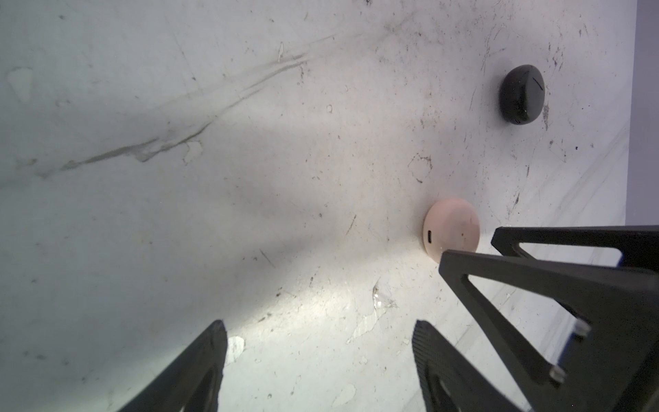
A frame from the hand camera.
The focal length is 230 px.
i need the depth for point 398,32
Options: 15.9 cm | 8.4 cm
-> 15.9 cm
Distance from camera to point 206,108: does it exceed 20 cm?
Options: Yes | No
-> No
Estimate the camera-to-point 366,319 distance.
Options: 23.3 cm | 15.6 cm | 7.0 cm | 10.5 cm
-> 15.6 cm
